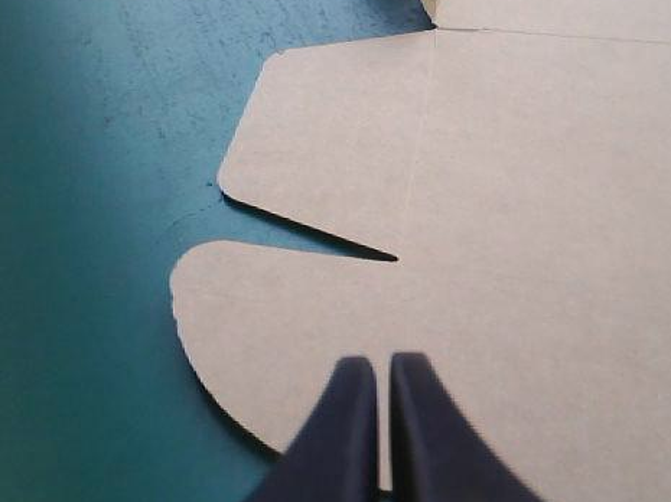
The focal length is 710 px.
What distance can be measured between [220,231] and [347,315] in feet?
0.239

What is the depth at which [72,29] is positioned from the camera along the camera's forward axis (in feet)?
1.360

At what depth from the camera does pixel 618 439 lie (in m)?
0.256

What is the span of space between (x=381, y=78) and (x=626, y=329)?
18.5 cm

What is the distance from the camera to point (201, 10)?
426 millimetres

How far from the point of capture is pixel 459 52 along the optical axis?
0.395 meters

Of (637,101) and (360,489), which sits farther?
(637,101)

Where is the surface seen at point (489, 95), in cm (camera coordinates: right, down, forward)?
(8.2, -8.3, 37.3)

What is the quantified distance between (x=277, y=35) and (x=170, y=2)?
0.073 meters

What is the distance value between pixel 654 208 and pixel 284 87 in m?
0.195

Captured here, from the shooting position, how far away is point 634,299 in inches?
11.50

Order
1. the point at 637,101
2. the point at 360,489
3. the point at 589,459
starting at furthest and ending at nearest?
the point at 637,101 > the point at 589,459 > the point at 360,489

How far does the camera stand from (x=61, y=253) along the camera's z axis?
0.316m

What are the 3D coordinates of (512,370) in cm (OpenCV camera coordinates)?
(6.8, 4.6, 27.4)

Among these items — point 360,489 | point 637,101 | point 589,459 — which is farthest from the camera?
point 637,101

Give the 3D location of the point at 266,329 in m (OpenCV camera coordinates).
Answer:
(-0.028, 0.031, 0.289)

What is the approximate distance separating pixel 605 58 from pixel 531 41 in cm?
4.2

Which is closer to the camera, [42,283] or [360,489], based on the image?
[360,489]

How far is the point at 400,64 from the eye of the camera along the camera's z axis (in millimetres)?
390

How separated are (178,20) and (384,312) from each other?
0.233 meters

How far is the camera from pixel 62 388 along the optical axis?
0.277 meters

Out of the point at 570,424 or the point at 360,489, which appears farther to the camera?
the point at 570,424

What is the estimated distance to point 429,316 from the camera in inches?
11.42
